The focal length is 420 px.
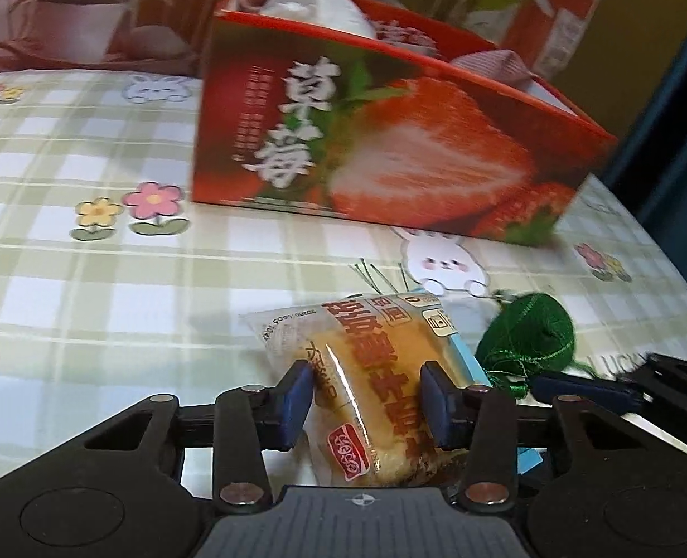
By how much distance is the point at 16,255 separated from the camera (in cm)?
18.5

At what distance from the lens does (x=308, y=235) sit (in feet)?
0.88

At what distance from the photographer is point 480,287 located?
284mm

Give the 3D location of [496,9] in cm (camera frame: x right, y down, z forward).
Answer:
(21.1, -38.1, 47.8)

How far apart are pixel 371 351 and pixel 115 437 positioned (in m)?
0.09

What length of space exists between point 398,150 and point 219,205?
119mm

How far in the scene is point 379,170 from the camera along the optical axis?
26.2 cm

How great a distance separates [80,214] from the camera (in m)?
0.22

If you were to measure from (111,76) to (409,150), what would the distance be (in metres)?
0.34

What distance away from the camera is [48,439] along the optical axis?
13.2 cm

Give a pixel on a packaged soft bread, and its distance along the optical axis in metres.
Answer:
(366, 386), 0.138 metres

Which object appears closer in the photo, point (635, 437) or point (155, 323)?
point (635, 437)

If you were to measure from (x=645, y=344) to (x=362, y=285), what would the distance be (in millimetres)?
269

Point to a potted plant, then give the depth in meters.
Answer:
[76, 1], 0.353 meters

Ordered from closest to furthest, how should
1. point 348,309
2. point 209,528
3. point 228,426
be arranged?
point 209,528
point 228,426
point 348,309

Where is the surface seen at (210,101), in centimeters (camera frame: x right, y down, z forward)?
(-7.4, -9.7, 20.8)

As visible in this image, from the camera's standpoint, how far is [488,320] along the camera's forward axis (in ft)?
0.87

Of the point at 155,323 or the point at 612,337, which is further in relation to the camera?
the point at 612,337

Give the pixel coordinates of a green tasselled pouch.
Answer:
[530, 335]

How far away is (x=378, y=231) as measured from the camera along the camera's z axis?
293mm

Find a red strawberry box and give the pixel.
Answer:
[388,140]
